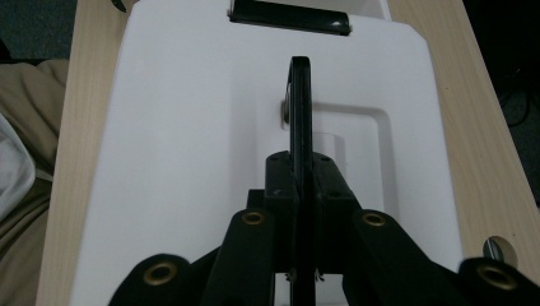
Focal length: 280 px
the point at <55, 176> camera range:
289 millimetres
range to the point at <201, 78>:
131 millimetres
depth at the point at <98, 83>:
326 millimetres
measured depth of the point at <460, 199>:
367 millimetres
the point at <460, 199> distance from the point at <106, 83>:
474 millimetres
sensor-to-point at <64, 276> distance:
265 millimetres
